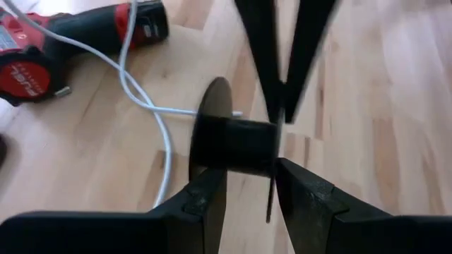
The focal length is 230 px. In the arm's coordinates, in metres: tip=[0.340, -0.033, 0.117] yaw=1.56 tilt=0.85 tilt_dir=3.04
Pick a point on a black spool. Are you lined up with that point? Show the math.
Black spool: at (236, 144)
Where the gripper would land if it went straight down: (248, 168)
Offset right in the picture ≈ -0.006 m
Offset up in the picture ≈ 0.010 m
Picture right, in the arm's axes = (cos(yaw), sin(yaw)) = (cos(1.56), sin(1.56)) = (0.011, 1.000)
Picture up, in the arm's axes = (-sin(yaw), cos(yaw)) = (-1.000, 0.011)
Move = offset right × picture right + offset up × picture up = -0.006 × (0.011, 1.000) + 0.010 × (-1.000, 0.011) = (-0.010, -0.006) m
Target = tip + move = (0.340, -0.033) + (-0.010, -0.006) = (0.330, -0.039) m
Length of the move = √((-0.010)² + (-0.006)²) = 0.012 m
Lined up (within 0.02 m)? 0.012 < 0.02, so yes
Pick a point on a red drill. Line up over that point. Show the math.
Red drill: at (49, 46)
Where the gripper would land if it went straight down: (248, 168)
Offset right in the picture ≈ -0.180 m
Offset up in the picture ≈ 0.141 m
Picture right, in the arm's axes = (cos(yaw), sin(yaw)) = (cos(1.56), sin(1.56)) = (0.011, 1.000)
Picture up, in the arm's axes = (-sin(yaw), cos(yaw)) = (-1.000, 0.011)
Move = offset right × picture right + offset up × picture up = -0.180 × (0.011, 1.000) + 0.141 × (-1.000, 0.011) = (-0.143, -0.178) m
Target = tip + move = (0.340, -0.033) + (-0.143, -0.178) = (0.197, -0.211) m
Length of the move = √((-0.143)² + (-0.178)²) = 0.228 m
Lined up to begin with (within 0.02 m)? 0.228 ≥ 0.02, so no
